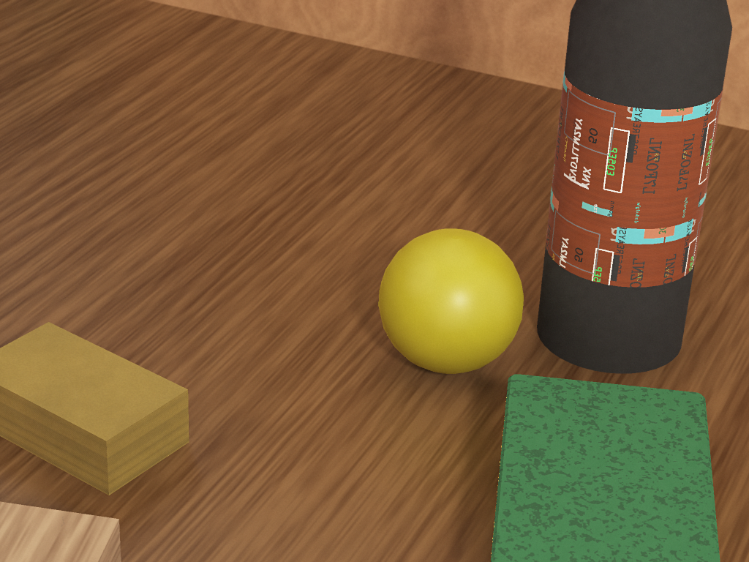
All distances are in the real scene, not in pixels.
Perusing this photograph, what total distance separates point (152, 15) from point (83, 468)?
1.485ft

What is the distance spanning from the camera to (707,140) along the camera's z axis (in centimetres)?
62.0

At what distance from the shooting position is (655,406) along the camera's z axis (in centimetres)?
58.6

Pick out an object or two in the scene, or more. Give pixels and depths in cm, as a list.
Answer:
- ball (450,301): 61.8 cm

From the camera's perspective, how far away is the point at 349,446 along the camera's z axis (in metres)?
0.61

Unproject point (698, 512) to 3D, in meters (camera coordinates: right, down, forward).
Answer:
(0.105, 0.075, 0.534)

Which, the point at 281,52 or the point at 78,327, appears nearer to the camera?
the point at 78,327

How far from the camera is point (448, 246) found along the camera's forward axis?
2.058 ft

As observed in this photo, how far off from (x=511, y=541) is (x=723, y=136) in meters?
0.40

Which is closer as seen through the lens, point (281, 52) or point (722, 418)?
point (722, 418)

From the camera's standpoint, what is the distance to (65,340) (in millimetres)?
619

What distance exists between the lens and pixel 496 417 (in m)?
0.63

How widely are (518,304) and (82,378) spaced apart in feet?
0.55

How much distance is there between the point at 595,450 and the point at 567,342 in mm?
105

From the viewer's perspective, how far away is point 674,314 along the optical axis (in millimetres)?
654

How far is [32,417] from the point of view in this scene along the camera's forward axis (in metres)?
0.59

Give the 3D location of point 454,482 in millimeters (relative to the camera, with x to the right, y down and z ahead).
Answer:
(29, 72, 592)

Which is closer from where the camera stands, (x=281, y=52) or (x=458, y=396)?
(x=458, y=396)
